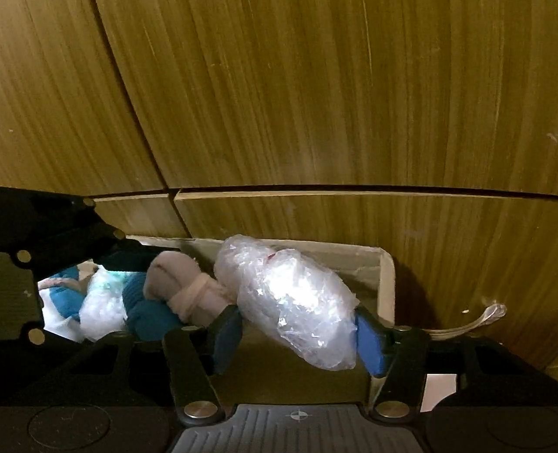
z offset the surface at (85, 326) from the cardboard box seen at (386, 287) ... 4 cm.
camera range to the surface at (181, 22) ... 12 cm.
the cardboard box seen at (386, 287)–the surface at (85, 326) distance ... 20 cm.
the surface at (369, 149) depth value ... 14 cm.
3D distance between the surface at (68, 185) and the surface at (458, 186) ... 26 cm.
the surface at (368, 181) z distance from camera ... 15 cm.
